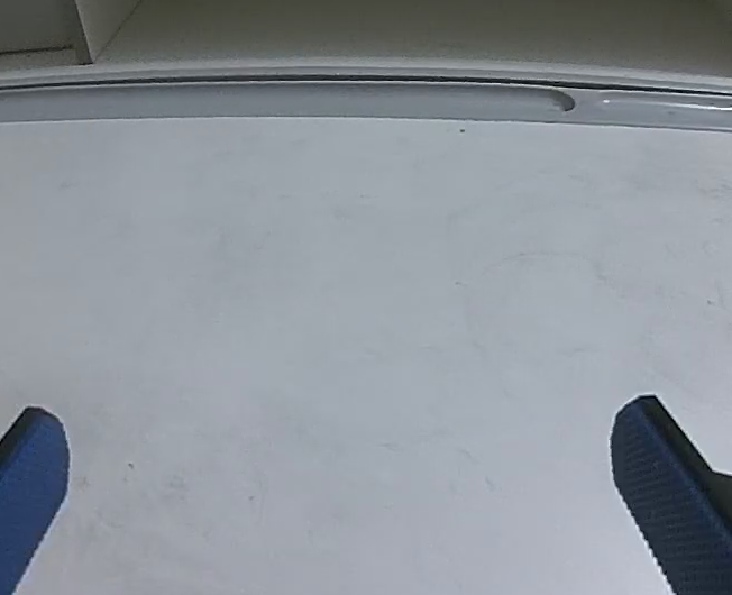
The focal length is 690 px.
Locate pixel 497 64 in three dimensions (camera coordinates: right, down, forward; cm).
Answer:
(8.5, -14.7, 41.7)

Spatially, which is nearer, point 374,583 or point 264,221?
point 374,583

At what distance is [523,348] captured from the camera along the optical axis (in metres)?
0.274

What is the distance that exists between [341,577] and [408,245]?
15.6 cm

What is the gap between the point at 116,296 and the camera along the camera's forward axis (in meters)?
0.298

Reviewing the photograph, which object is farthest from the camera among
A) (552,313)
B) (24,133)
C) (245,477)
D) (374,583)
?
(24,133)

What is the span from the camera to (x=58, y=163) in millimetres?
367

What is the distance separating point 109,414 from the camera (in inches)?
10.11

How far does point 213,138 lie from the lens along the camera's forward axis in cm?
37.5

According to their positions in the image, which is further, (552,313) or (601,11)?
(601,11)

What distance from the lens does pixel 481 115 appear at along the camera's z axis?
0.384 m

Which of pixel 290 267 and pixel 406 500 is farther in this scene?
pixel 290 267

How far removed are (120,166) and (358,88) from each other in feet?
0.492

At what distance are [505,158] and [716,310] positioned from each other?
0.137 meters

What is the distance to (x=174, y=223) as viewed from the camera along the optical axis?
1.081ft

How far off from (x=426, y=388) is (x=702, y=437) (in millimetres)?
111

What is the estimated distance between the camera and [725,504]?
0.264 feet

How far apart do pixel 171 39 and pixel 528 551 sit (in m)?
0.411

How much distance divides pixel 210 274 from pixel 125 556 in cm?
13.5

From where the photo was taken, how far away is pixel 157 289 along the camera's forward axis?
301 mm

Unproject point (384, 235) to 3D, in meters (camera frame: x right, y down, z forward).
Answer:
(0.009, -0.029, 0.320)

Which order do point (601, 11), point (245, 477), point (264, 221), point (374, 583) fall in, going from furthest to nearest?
point (601, 11), point (264, 221), point (245, 477), point (374, 583)

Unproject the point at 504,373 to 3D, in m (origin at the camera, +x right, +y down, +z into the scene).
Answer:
(0.054, 0.030, 0.267)
